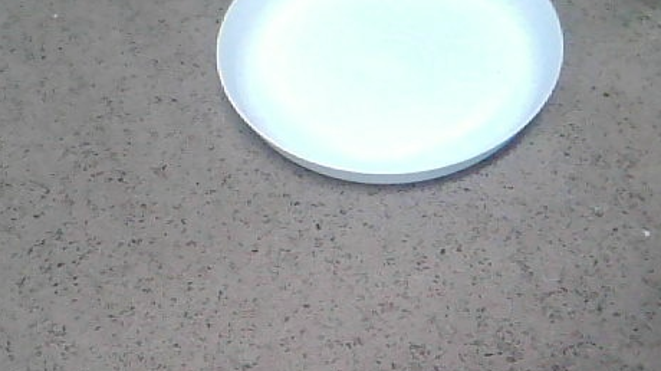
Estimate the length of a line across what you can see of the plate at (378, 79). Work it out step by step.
True span ~ 17.3 cm
Edge pixels: (222, 79), (556, 79)
Span in pixels = 556 - 222 = 334 px
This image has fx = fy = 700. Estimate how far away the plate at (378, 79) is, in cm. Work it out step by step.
Distance = focal length * true span / span in pixels = 700 * 17.3 / 334 = 36.3 cm
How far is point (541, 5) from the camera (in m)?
0.39
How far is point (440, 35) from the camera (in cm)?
39.9
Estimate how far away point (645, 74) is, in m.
0.38
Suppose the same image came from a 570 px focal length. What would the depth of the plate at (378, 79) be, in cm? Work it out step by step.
Distance = focal length * true span / span in pixels = 570 * 17.3 / 334 = 29.5 cm
